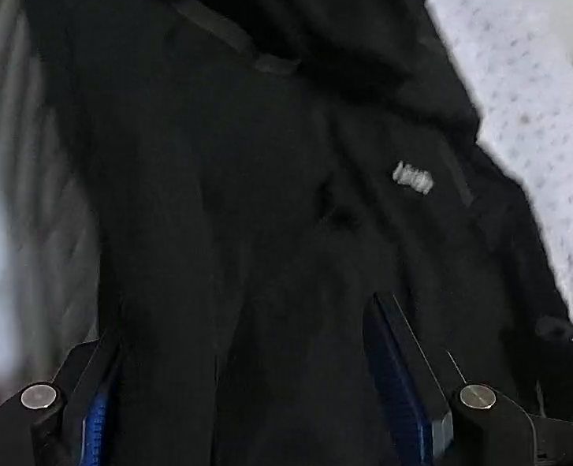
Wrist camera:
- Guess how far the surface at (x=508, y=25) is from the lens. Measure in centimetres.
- 79 centimetres
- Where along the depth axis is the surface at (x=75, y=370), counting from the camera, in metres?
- 0.09 metres
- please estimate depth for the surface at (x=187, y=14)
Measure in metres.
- 0.24 metres
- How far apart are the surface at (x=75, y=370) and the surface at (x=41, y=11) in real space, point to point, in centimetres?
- 12 centimetres
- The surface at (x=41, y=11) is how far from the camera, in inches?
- 5 inches
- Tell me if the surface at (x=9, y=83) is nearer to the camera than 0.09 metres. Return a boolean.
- False
